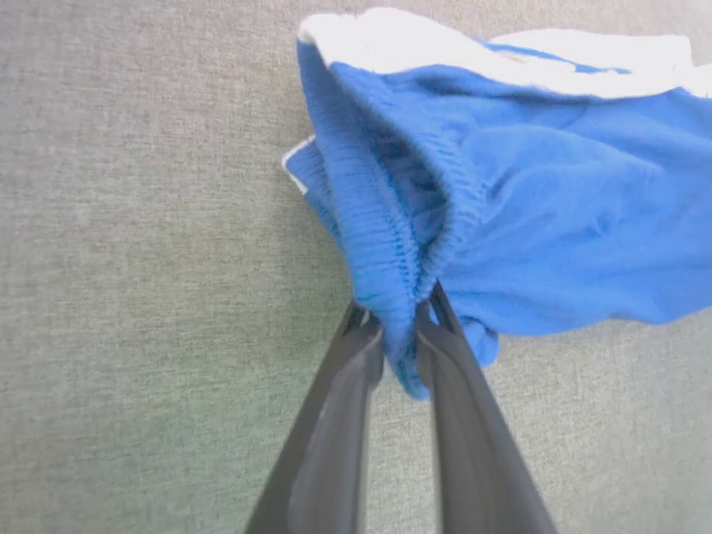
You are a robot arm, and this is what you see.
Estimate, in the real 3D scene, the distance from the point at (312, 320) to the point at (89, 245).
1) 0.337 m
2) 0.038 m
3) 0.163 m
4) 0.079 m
4)
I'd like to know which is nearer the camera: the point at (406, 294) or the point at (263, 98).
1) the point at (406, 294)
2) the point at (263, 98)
1)
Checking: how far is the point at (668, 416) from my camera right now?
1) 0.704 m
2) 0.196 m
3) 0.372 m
2)
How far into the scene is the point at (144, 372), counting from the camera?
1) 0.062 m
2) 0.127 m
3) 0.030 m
2)
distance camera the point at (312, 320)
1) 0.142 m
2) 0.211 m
1)
